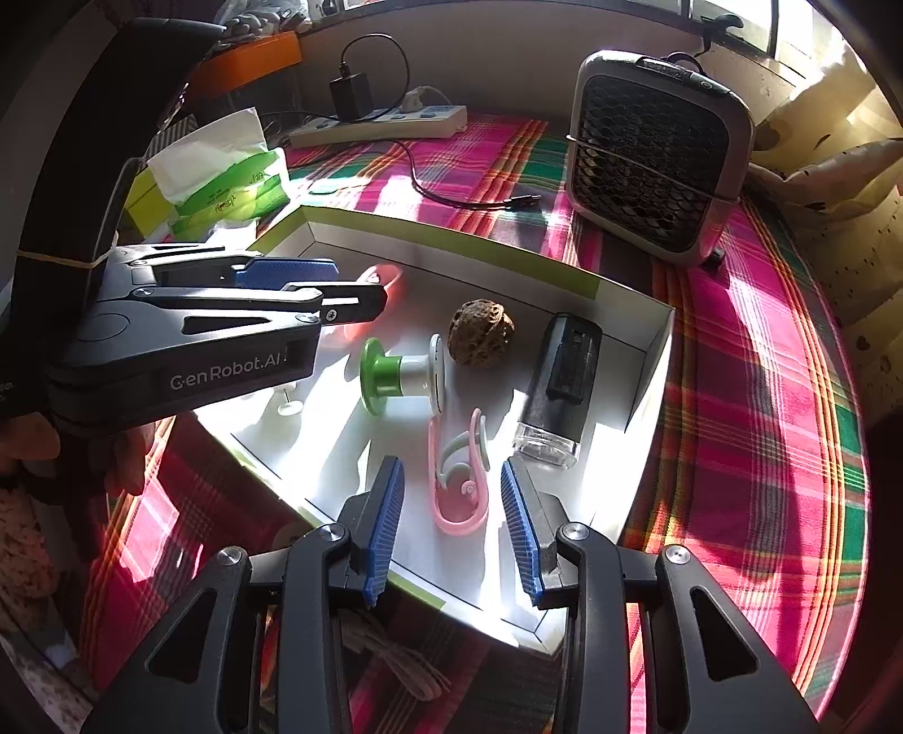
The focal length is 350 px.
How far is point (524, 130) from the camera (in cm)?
34.2
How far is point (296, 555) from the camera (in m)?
0.07
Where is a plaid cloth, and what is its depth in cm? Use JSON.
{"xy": [710, 490], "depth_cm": 12.0}
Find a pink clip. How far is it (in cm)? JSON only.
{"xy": [459, 508], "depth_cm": 11.8}
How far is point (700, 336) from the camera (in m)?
0.16
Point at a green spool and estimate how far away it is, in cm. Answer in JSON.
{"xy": [381, 380], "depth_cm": 13.5}
